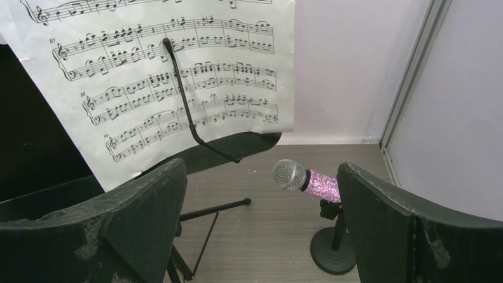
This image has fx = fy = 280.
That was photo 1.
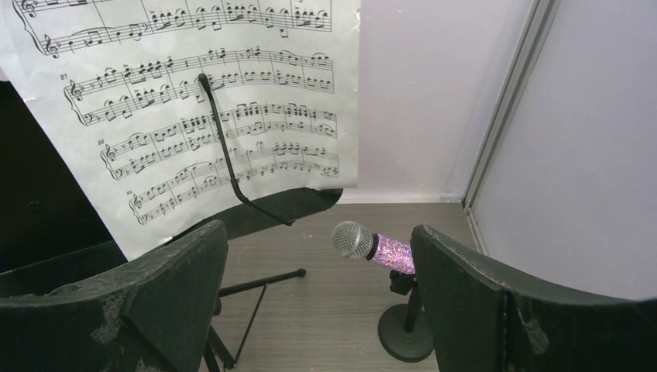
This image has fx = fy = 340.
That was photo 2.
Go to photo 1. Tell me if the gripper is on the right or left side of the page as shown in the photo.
right
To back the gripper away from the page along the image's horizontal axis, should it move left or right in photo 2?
right
